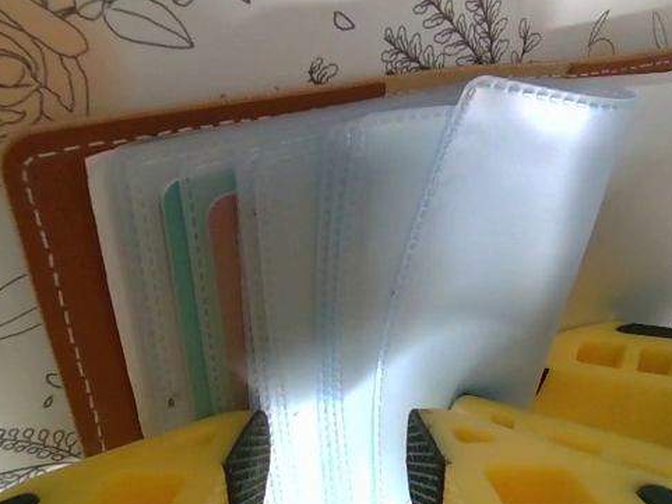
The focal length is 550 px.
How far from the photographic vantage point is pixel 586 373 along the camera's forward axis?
125 millimetres

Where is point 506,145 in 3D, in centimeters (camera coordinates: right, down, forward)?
(2.9, -1.8, 9.3)

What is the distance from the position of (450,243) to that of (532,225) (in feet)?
0.05

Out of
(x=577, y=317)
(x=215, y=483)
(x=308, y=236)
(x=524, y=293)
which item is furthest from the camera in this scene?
(x=577, y=317)

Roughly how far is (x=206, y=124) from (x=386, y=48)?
0.04 meters

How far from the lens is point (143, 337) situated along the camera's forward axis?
82 mm

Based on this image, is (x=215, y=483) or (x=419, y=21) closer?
(x=215, y=483)

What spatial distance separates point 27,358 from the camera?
0.268 feet

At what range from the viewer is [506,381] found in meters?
0.12

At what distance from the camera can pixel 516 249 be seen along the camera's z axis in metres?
0.10

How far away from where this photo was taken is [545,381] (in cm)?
12.8

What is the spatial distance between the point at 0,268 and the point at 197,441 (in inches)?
1.45

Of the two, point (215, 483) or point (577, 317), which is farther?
point (577, 317)

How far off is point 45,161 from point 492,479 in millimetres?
70

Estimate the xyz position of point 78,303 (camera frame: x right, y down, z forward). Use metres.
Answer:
(-0.037, 0.007, 0.078)

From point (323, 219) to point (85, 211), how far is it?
0.115 feet

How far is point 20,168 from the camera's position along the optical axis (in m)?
0.07

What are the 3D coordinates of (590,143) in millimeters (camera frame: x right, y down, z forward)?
(44, -19, 94)

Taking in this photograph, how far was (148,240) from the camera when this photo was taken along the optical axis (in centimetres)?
7.6

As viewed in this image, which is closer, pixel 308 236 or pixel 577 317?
pixel 308 236

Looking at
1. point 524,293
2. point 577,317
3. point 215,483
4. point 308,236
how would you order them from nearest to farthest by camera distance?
1. point 215,483
2. point 308,236
3. point 524,293
4. point 577,317

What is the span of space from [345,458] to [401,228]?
0.163 ft

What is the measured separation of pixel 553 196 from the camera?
99 millimetres
